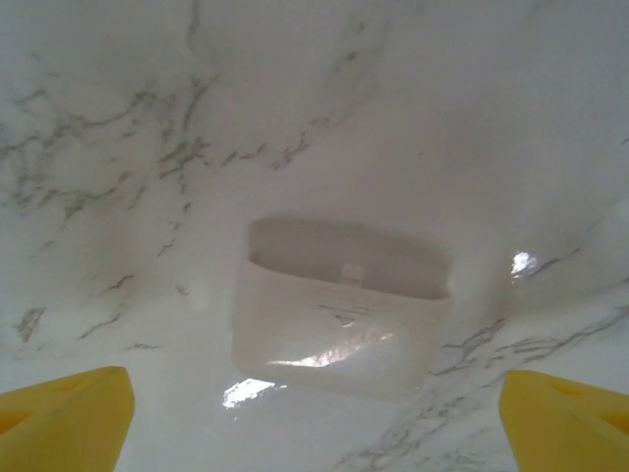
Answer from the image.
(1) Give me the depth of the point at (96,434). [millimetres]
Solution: 80 mm.
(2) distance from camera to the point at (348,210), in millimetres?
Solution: 97 mm.
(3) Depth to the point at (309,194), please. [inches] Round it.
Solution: 4 in.
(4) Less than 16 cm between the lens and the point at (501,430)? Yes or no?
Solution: Yes.
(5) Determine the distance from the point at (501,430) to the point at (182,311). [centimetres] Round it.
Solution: 10 cm.
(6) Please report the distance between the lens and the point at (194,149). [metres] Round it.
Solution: 0.09 m.
